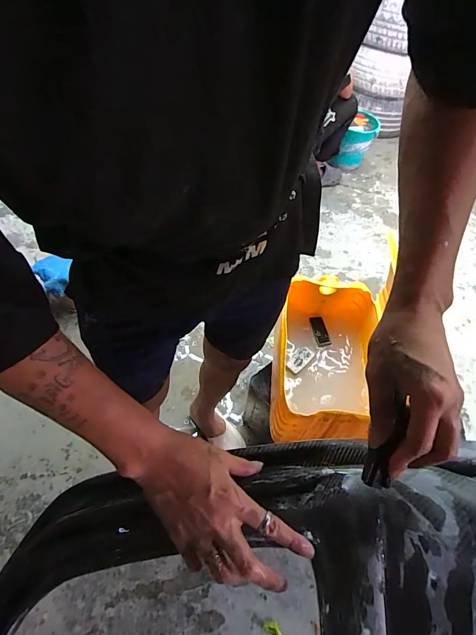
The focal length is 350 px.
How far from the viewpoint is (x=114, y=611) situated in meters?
0.924

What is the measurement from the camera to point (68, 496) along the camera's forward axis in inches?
17.04

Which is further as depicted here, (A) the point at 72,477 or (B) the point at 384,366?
(A) the point at 72,477

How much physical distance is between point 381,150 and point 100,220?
2.618 metres

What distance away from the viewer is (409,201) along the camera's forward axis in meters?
0.318

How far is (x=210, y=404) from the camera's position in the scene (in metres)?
1.103

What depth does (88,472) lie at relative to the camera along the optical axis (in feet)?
3.614

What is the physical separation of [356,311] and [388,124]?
190.4 cm

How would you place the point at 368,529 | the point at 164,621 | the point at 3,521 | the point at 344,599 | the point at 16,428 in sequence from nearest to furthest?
the point at 344,599, the point at 368,529, the point at 164,621, the point at 3,521, the point at 16,428

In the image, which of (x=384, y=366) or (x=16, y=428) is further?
(x=16, y=428)

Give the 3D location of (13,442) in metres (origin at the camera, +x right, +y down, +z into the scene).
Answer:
(-0.734, 0.407, 1.132)

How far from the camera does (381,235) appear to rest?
6.074 ft

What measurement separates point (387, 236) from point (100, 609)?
1.897 meters

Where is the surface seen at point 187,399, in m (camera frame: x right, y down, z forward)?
(-0.186, 0.300, 1.267)

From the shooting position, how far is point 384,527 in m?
0.325

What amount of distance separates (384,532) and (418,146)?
35.4cm

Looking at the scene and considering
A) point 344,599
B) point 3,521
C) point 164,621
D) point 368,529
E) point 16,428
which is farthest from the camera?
point 16,428

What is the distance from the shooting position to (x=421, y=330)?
300 millimetres

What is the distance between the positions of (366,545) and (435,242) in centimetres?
27.8

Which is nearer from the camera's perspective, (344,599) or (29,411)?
(344,599)

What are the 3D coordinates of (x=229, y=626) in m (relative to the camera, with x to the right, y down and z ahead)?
(-0.022, 0.824, 0.926)

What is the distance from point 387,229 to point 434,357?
1774 mm

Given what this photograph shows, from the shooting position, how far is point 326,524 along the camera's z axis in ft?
1.103
